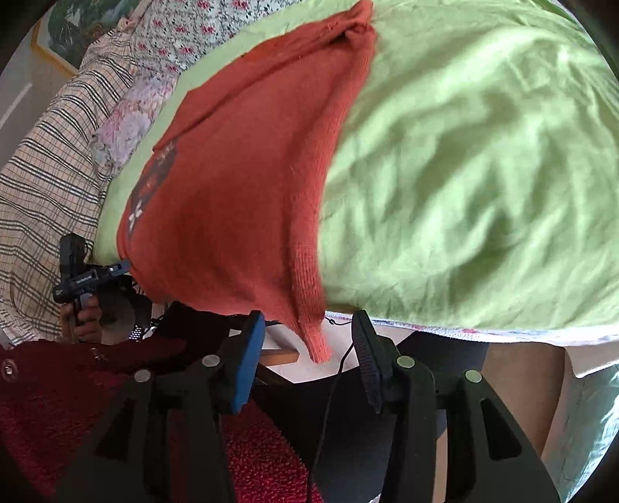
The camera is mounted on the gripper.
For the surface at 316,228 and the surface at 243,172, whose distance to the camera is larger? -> the surface at 243,172
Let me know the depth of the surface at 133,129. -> 23.9 inches
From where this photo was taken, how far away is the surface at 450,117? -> 3.2 inches
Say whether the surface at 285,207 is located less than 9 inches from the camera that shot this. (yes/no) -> yes
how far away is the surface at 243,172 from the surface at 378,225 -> 3.8 inches
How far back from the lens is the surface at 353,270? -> 4.2 inches
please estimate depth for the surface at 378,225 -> 3.8 inches
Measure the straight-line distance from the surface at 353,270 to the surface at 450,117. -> 3.4 inches
